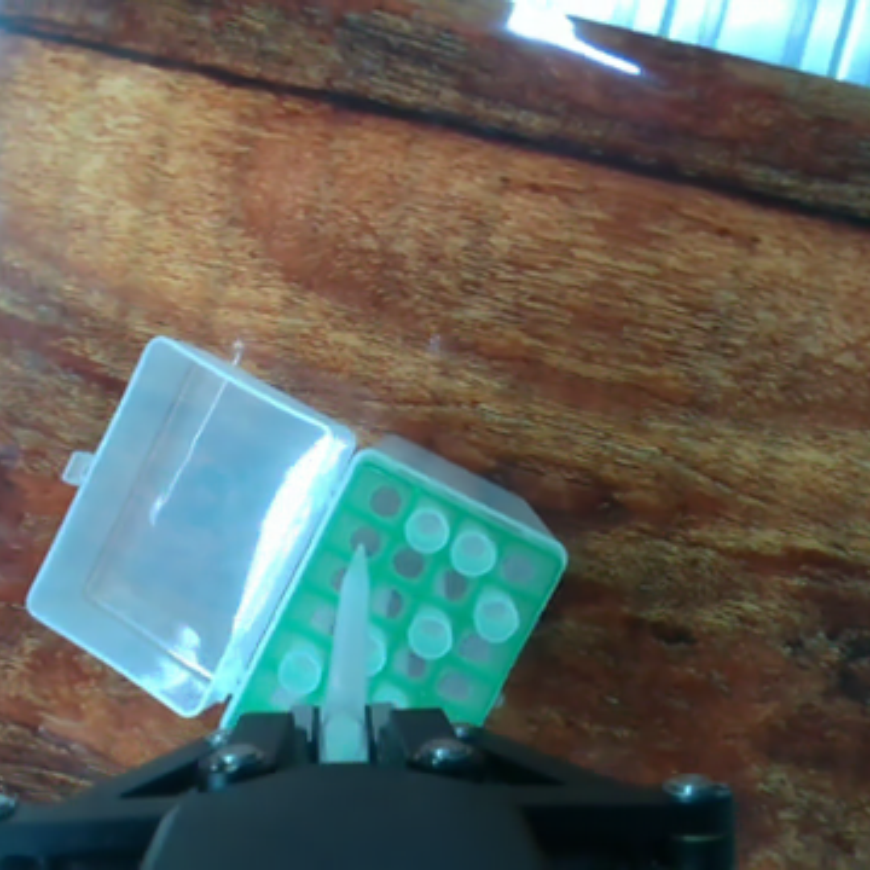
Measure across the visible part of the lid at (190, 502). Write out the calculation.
True size ≈ 12.7 cm
Edge pixels: (106, 663), (254, 381)
Apparent size = √((254 - 106)² + (663 - 381)²) = 318 px
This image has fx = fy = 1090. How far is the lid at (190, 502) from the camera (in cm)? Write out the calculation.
Depth = focal length · true size / apparent size = 1090 · 12.7 / 318 = 43.5 cm
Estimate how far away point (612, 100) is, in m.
0.51
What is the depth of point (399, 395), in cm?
52.7
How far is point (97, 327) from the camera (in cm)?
53.3
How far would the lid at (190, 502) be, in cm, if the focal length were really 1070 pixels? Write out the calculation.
Depth = focal length · true size / apparent size = 1070 · 12.7 / 318 = 42.7 cm
